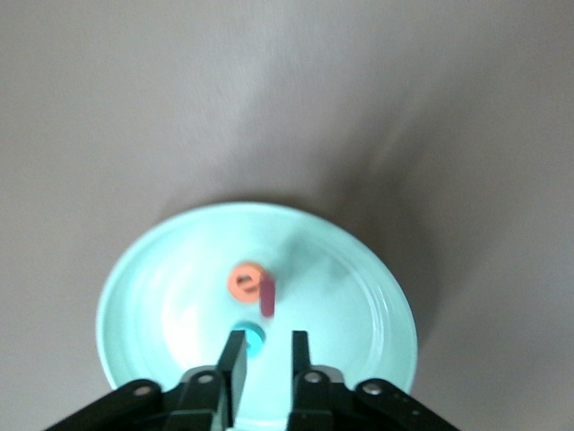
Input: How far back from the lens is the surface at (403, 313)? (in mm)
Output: 201 mm
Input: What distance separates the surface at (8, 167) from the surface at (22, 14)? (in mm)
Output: 88 mm
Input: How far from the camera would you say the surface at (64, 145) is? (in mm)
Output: 208 mm
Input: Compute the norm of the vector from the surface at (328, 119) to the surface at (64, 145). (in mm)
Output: 159 mm
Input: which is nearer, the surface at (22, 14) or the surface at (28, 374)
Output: the surface at (22, 14)
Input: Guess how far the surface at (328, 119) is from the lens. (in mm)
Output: 196 mm
